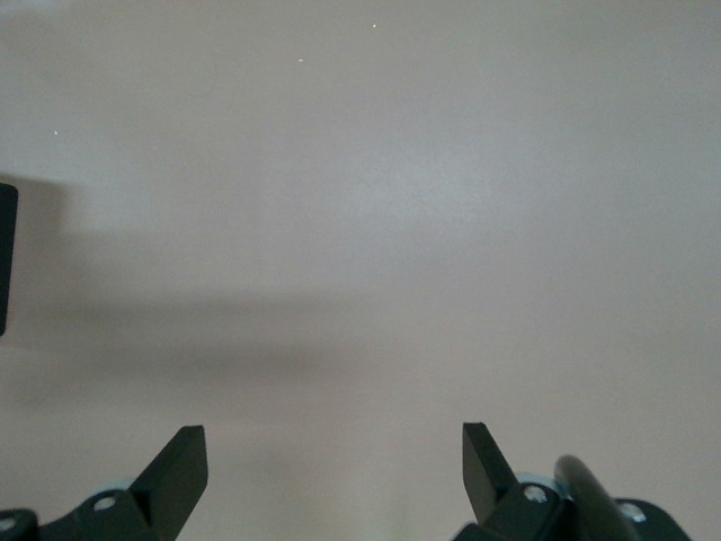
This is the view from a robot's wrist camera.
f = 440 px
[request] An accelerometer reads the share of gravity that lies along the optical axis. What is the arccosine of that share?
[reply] 5°
